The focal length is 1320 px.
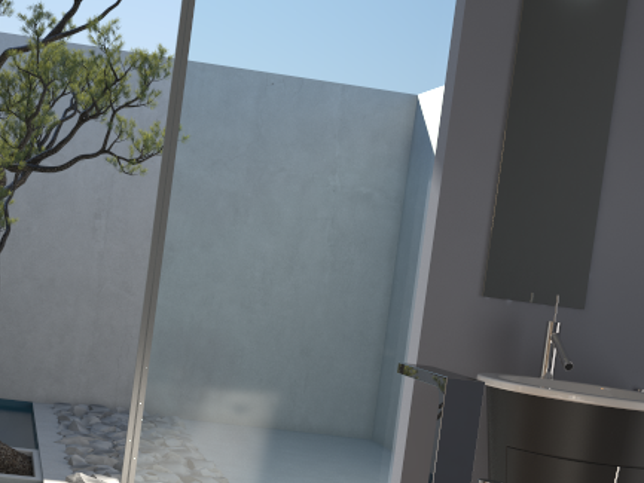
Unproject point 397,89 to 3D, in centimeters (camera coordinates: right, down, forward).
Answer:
(25, -50, 443)

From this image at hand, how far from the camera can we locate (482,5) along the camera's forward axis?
4374 millimetres

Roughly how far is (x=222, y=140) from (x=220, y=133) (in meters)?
0.02

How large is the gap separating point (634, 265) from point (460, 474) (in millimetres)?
2876

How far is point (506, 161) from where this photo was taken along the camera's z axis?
4382 millimetres

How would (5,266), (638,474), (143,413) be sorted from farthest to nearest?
1. (5,266)
2. (143,413)
3. (638,474)

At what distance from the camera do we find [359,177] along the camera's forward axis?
4.40 m

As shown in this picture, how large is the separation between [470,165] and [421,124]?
0.23m

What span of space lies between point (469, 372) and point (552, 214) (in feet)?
1.92

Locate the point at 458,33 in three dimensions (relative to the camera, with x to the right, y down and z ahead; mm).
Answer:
(438, -672, 4380)

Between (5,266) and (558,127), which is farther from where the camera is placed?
(5,266)

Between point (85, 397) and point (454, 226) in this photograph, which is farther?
point (85, 397)

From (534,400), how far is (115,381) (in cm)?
663

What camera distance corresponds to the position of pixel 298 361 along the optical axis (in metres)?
4.35

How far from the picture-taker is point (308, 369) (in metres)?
4.36

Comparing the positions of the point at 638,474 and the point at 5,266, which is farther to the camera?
the point at 5,266

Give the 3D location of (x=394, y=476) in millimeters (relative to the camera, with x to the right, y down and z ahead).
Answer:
(241, 780, 4373)

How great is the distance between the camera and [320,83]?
437cm

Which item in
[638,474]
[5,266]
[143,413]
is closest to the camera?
[638,474]

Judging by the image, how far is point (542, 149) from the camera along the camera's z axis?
4.41 meters

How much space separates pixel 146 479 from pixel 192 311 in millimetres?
570

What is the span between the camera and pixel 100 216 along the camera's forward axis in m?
9.99

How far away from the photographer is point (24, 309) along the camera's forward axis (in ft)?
32.3
